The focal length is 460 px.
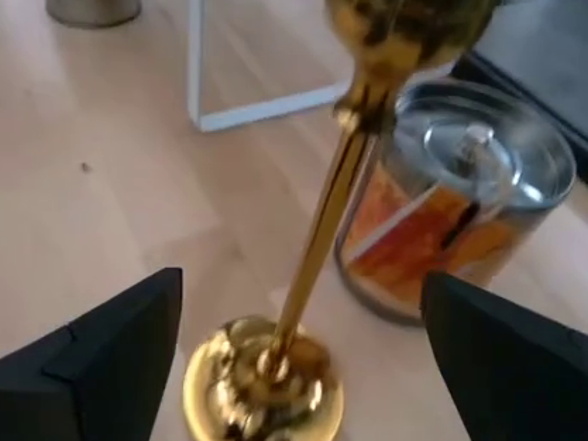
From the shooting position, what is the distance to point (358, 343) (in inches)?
8.48

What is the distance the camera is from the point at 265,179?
272 mm

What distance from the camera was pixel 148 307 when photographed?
0.08 meters

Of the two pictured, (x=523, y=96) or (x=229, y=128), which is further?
(x=523, y=96)

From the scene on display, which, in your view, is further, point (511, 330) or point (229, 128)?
point (229, 128)

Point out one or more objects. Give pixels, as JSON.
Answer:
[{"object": "thin stem", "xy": [317, 265]}]

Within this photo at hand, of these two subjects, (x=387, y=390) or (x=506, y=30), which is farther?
(x=506, y=30)

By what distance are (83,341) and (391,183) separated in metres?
0.13

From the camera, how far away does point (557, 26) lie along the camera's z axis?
2600 mm

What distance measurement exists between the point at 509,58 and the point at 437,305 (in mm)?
2540

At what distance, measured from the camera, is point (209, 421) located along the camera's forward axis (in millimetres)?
177

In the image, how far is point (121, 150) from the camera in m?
0.27

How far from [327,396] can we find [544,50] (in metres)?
2.71

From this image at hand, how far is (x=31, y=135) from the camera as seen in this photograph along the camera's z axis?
26.3 centimetres

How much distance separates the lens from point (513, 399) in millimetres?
77

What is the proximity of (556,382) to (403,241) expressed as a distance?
0.11 m

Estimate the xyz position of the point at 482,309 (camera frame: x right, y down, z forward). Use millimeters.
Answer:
(34, 16, 85)

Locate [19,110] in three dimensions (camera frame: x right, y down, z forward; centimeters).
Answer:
(-17.3, -6.9, 27.5)
